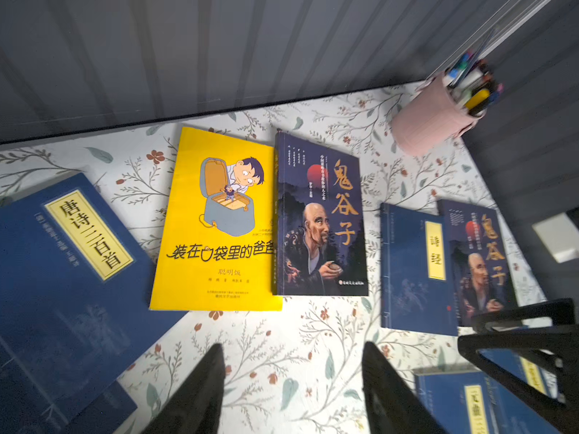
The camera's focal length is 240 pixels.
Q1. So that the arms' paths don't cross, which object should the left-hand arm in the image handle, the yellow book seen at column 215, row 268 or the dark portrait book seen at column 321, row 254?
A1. the yellow book

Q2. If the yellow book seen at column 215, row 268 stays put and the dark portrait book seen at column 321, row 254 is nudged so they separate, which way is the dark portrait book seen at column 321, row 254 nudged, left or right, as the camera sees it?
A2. right

